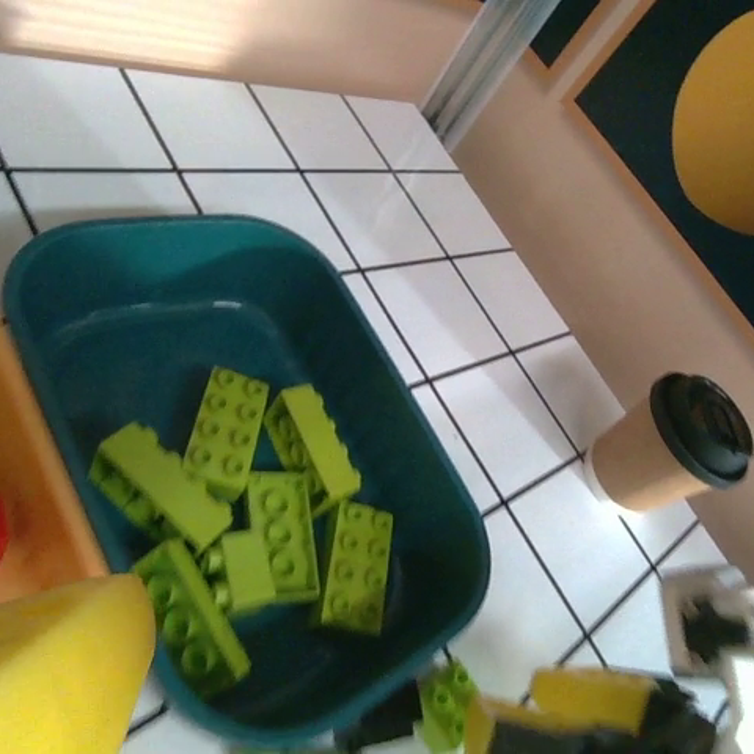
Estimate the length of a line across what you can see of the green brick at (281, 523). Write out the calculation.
True span ≈ 6.6 cm
Edges: (275, 474), (291, 601)
Span in the image = √((291 - 275)² + (601 - 474)²) = 128 px
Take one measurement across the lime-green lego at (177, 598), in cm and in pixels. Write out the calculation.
True span ≈ 6.4 cm
Edges: (150, 551), (227, 687)
Span in the image = √((227 - 150)² + (687 - 551)²) = 156 px
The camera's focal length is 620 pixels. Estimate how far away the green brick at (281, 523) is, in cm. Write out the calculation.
Depth = focal length × true span / span in the image = 620 × 6.6 / 128 = 32.0 cm
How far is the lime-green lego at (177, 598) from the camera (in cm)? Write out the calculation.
Depth = focal length × true span / span in the image = 620 × 6.4 / 156 = 25.4 cm
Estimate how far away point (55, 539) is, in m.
0.23
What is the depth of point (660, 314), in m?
0.59
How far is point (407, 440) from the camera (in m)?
0.34
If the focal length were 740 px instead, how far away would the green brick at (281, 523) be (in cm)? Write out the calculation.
Depth = focal length × true span / span in the image = 740 × 6.6 / 128 = 38.2 cm
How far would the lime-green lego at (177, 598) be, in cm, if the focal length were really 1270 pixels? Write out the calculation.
Depth = focal length × true span / span in the image = 1270 × 6.4 / 156 = 52.1 cm
